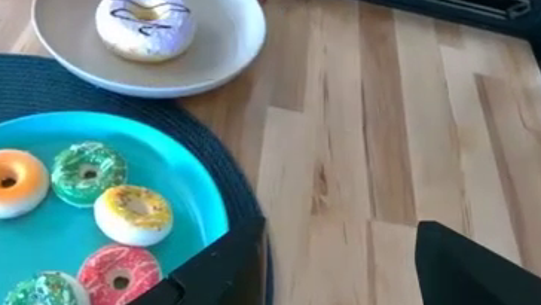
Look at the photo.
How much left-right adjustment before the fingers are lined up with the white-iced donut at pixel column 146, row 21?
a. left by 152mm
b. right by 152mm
a. left by 152mm
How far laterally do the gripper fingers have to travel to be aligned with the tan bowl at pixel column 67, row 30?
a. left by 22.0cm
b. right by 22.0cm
a. left by 22.0cm
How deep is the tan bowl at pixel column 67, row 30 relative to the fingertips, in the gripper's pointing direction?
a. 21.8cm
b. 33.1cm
b. 33.1cm
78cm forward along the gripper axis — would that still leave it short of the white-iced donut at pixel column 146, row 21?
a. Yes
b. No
b. No
